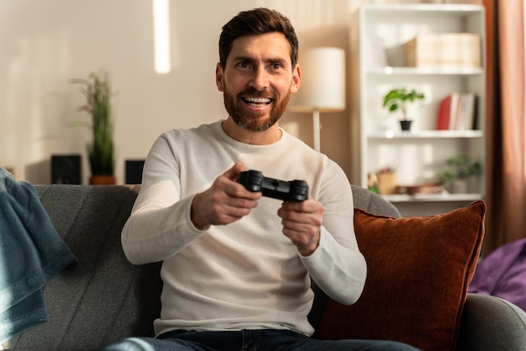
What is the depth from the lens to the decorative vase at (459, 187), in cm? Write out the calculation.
Opposite edges: (450, 186), (467, 186)
Real size across the line of sight ≈ 10.2 cm
Apparent size = 467 − 450 = 17 px
Focal length ≈ 700 px
Depth = focal length × real size ÷ apparent size = 700 × 10.2 ÷ 17 = 420.0 cm
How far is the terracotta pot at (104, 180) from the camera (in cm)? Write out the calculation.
Opposite edges: (89, 179), (115, 180)
Real size across the line of sight ≈ 15.6 cm
Apparent size = √((115 − 89)² + (180 − 179)²) = 26 px
Depth = focal length × real size ÷ apparent size = 700 × 15.6 ÷ 26 = 420.0 cm
